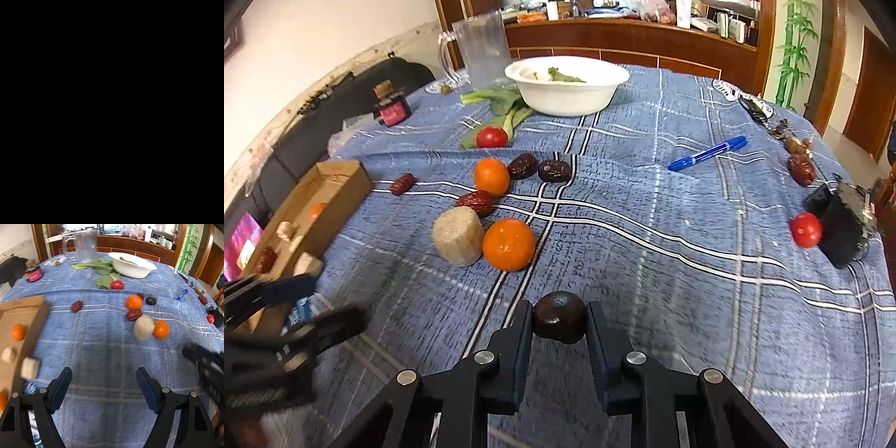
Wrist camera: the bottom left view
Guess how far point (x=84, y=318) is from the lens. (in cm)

Estimated at 19.3 cm.

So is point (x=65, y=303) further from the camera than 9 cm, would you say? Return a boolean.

true

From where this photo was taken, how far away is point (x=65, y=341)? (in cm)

Somewhere near 16.5 cm.

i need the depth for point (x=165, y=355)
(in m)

That's 0.167 m.

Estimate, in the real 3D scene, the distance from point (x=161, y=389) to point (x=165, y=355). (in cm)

approx 11.0 cm

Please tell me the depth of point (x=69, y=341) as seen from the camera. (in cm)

Roughly 16.7 cm.

